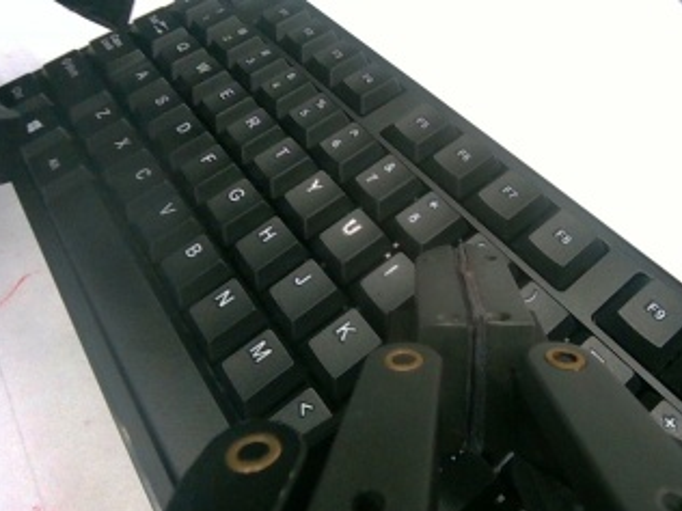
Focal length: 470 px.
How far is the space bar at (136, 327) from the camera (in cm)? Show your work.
Real size: about 1.6 cm
Edge pixels: (109, 341), (166, 314)
Size in the image = sqrt((166 - 109)^2 + (341 - 314)^2) = 63 px
Distance from the camera = focal length * real size / size in the image = 470 * 1.6 / 63 = 11.9 cm
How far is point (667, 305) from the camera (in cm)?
11.0
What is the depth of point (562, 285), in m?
0.119
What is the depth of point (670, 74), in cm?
18.4
